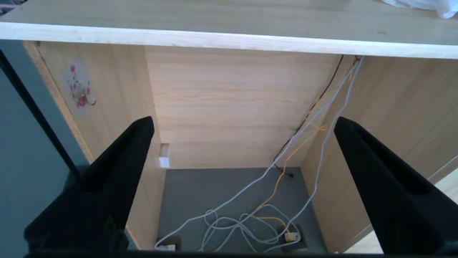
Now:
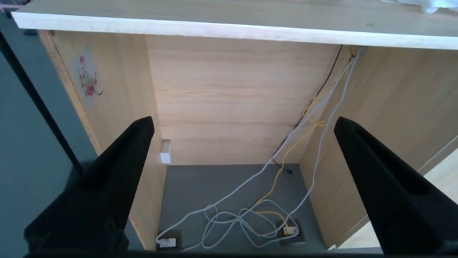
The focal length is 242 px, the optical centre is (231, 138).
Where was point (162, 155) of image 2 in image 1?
[160, 159]
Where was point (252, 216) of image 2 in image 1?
[253, 222]
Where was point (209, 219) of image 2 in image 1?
[209, 225]
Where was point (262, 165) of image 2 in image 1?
[264, 169]
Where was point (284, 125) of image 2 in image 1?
[286, 129]
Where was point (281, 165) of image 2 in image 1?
[282, 169]
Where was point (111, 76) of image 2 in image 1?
[106, 83]
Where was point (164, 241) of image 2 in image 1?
[163, 247]
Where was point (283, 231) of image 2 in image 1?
[284, 237]
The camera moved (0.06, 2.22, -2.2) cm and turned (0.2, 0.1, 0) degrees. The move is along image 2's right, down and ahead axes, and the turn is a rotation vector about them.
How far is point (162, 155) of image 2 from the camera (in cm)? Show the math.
Same point in image 1: (160, 159)
Lens distortion: small
With the camera's turn undone = (160, 159) rotated by (-0.2, -0.1, 0) degrees = (160, 160)
Shift in y = 160 - 155 = 5 px, too small to triangulate
Depth: about 103.6 cm
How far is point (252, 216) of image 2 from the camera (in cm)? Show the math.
Same point in image 1: (253, 222)
Lens distortion: small
With the camera's turn undone = (253, 222) rotated by (-0.2, -0.1, 0) degrees = (253, 223)
Shift in y = 223 - 216 = 7 px, too small to triangulate
Depth: about 111.7 cm
